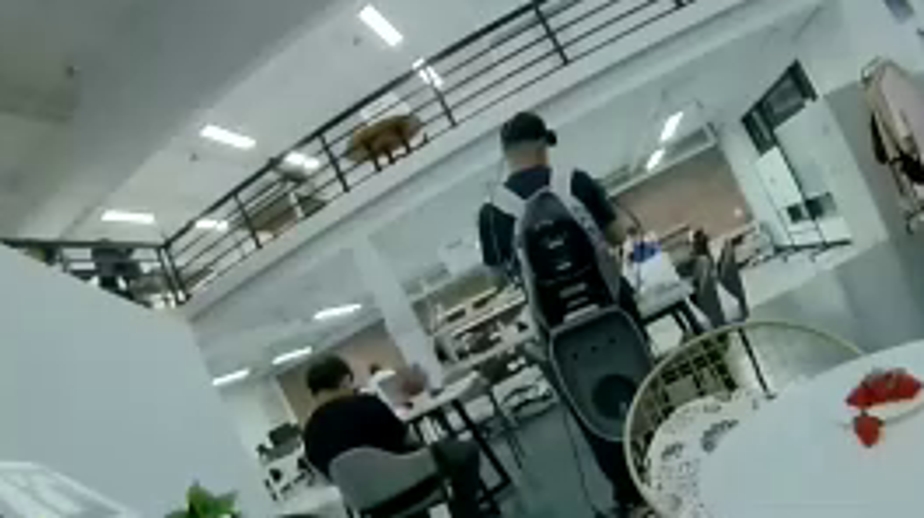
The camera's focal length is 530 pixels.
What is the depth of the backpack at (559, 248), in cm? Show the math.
Actual span ~ 43.3 cm
Endpoints: (539, 192), (582, 310)
Span in the image = sqrt((582 - 539)**2 + (310 - 192)**2) = 126 px
Distance = focal length * actual span / span in the image = 530 * 43.3 / 126 = 182.1 cm
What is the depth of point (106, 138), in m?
5.493
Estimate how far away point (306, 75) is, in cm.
638.2
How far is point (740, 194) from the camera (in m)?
6.859
